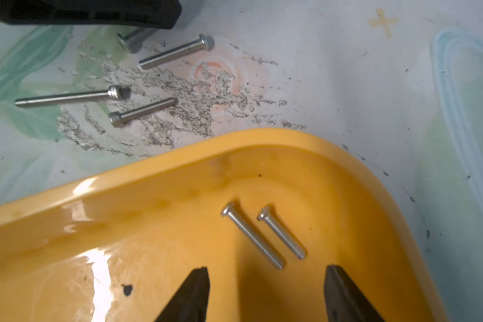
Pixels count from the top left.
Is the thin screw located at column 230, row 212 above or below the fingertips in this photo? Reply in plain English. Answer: The thin screw located at column 230, row 212 appears above the fingertips in the photo.
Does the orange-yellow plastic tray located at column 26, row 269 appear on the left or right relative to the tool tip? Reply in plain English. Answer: Going by the photo, left.
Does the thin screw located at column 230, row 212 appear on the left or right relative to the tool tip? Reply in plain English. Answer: Going by the photo, left.
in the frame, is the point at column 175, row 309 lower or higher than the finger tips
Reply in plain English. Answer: In the frame, the point at column 175, row 309 appears lower than the finger tips.
